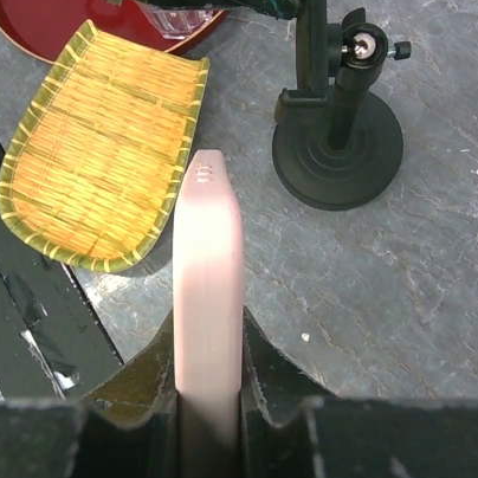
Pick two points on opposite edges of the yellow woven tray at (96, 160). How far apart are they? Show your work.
Real span: about 20.8 cm
Opposite edges: (62, 262), (133, 43)
Span in pixels = sqrt((133 - 62)^2 + (262 - 43)^2) = 230 px
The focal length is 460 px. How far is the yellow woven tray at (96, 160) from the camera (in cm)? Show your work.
Depth = focal length * real span / span in pixels = 460 * 20.8 / 230 = 41.6 cm
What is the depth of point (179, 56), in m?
0.446
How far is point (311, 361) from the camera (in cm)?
39.6
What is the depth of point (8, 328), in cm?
43.9
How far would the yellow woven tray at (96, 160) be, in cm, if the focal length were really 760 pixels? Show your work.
Depth = focal length * real span / span in pixels = 760 * 20.8 / 230 = 68.7 cm
